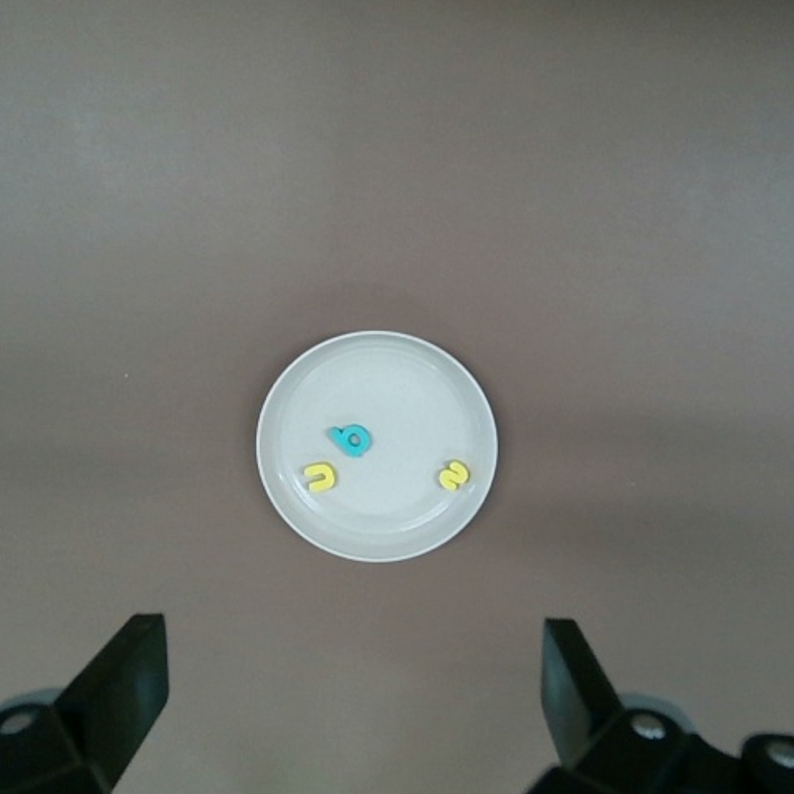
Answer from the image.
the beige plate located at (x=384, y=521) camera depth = 56.4 cm.
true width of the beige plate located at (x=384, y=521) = 19.9 cm.
